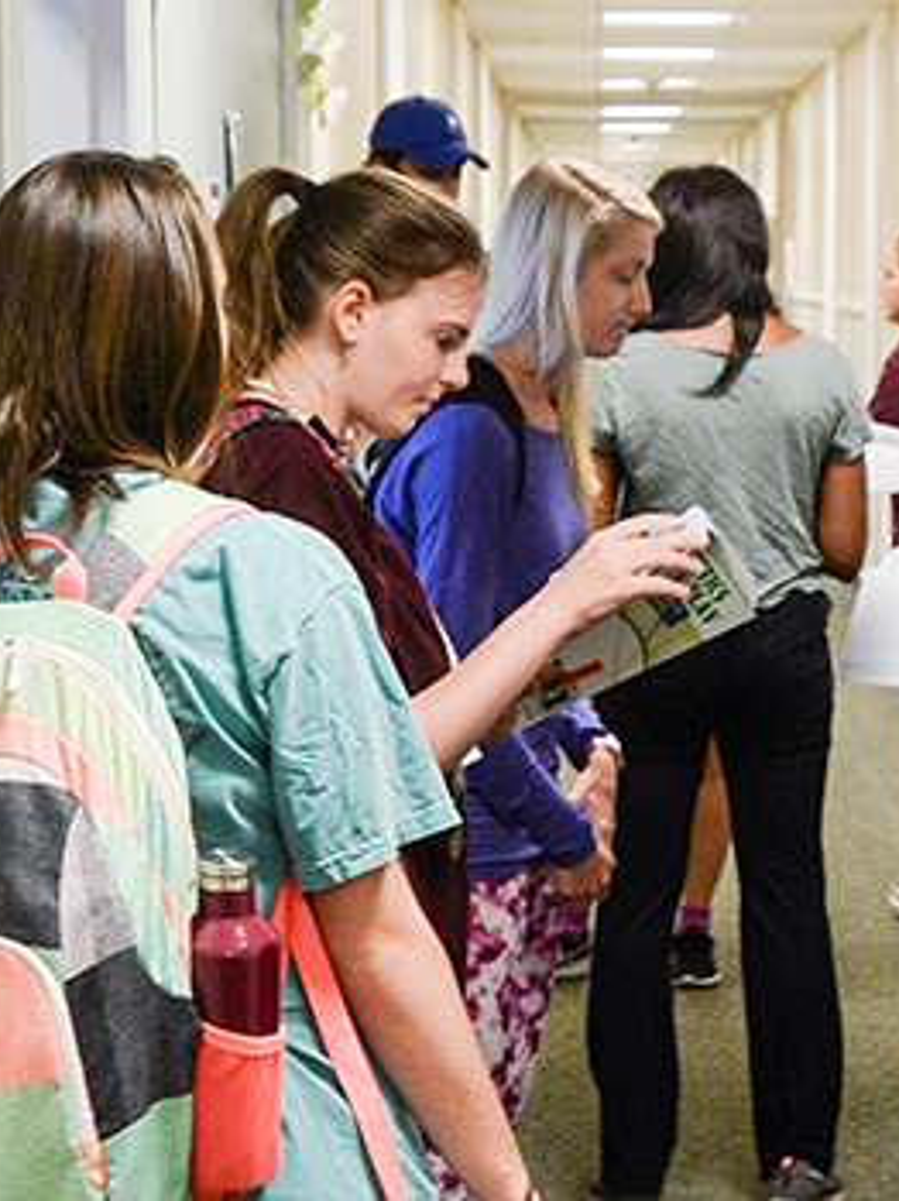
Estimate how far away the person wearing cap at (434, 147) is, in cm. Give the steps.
Edge pixels: (374, 119), (488, 167)
Physical size: about 20.6 cm
Size in the image = sqrt((488 - 374)^2 + (167 - 119)^2) = 124 px
Focal length: about 2310 px
Depth = focal length * physical size / size in the image = 2310 * 20.6 / 124 = 383.8 cm
